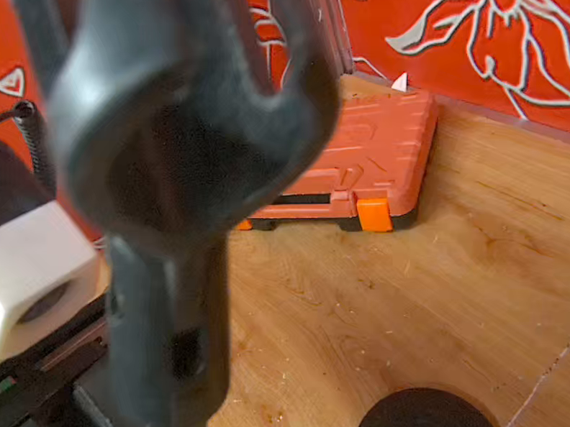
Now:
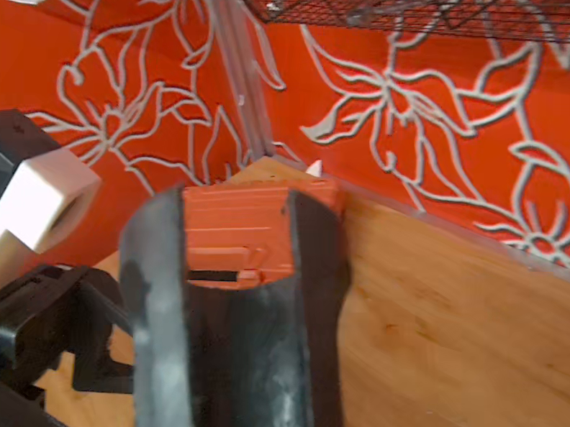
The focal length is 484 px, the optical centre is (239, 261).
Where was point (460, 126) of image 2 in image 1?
out of view
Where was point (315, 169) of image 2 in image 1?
[401, 83]
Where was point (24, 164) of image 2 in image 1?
moved
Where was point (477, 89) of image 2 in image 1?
out of view
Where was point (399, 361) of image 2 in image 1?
[505, 275]
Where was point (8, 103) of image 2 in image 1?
hidden
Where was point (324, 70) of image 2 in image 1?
out of view
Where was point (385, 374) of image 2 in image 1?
[489, 289]
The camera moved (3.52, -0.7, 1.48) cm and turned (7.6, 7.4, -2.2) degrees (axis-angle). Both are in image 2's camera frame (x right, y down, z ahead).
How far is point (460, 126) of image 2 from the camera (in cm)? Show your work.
Match in image 1: out of view, so can't triangulate
Depth by eye ≈ 54.9 cm
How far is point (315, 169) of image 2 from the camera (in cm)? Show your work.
Match in image 1: (401, 83)
Lens distortion: small, but non-square pixels can throw off triangulation
Depth by eye ≈ 80.8 cm
